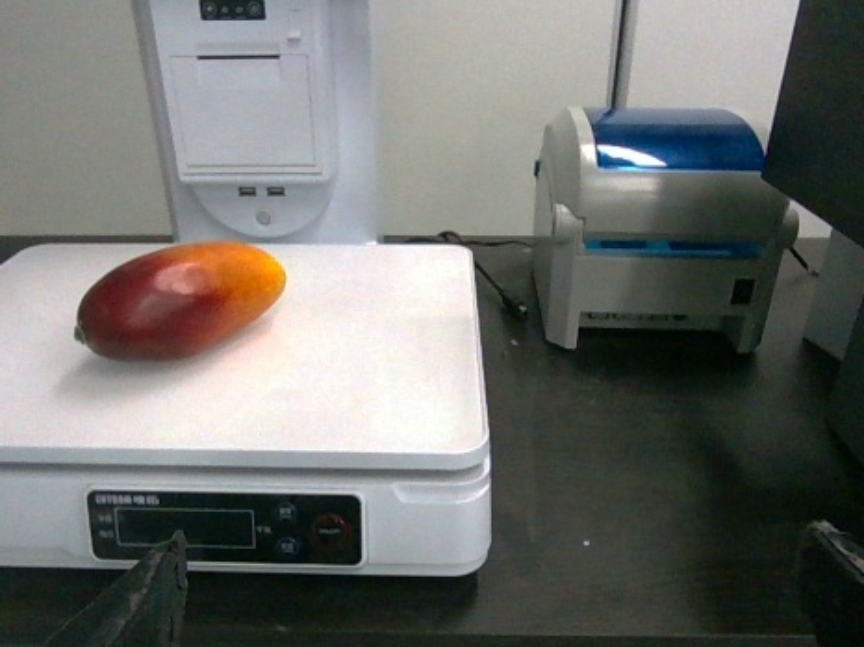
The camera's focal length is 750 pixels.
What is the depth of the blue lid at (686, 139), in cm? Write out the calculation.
True size: about 11.7 cm
Opposite edges: (595, 138), (756, 140)
Size in the image = sqrt((756 - 595)^2 + (140 - 138)^2) = 161 px
Distance = focal length * true size / size in the image = 750 * 11.7 / 161 = 54.5 cm
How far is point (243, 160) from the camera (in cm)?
58.9
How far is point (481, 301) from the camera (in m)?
0.69
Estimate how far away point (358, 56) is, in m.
0.58
